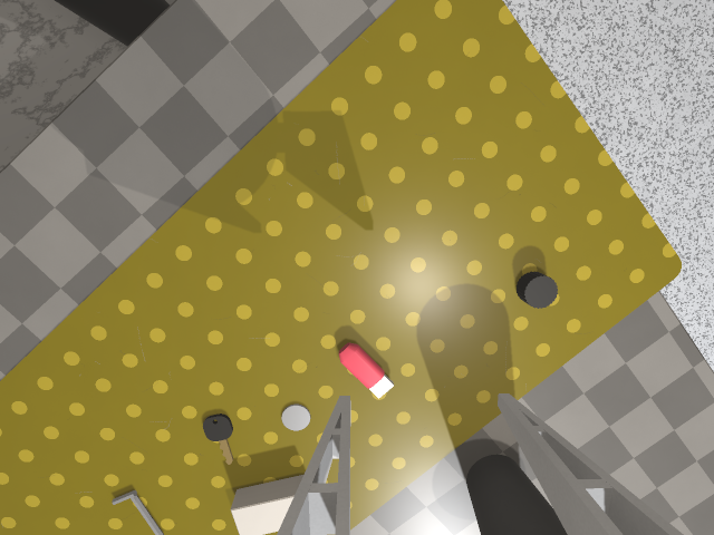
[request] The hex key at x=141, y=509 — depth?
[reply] about 32.7 centimeters
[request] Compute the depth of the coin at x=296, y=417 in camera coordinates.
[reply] about 31.8 centimeters
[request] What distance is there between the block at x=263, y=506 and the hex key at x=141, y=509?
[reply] about 10.8 centimeters
